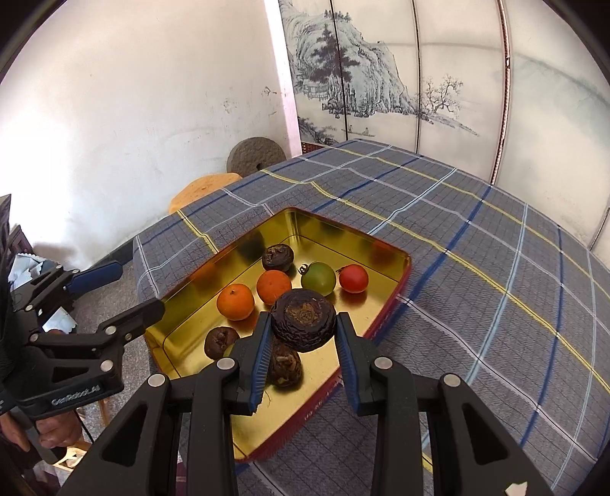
### What is the depth value of the plaid cloth located at x=496, y=305 in inches? Tell me briefly.
Maybe 8.1 inches.

### For this image, determine the depth of the gold tin tray located at x=183, y=343. Give it in inches. Tell me briefly.
Somewhere near 8.8 inches.

### Let me check the distance from the dark wrinkled fruit located at x=304, y=324 to the plaid cloth located at x=496, y=305. Give it in inches. Tell me briefly.
My estimate is 9.8 inches.

### Camera-to-surface at x=212, y=241 range in inches? Tell me briefly.
The camera is 13.0 inches from the surface at x=212, y=241.

### So how far away from us is the surface at x=465, y=290 in this picture in inches? Tell me briefly.
I'd say 9.1 inches.

### Where along the depth axis is the dark wrinkled fruit located at x=304, y=324, counting from the camera in inches? Tell me briefly.
4.3 inches or so.

### What's the z-distance of the surface at x=420, y=99 from the camera in inches? Tell me briefly.
It's 32.4 inches away.

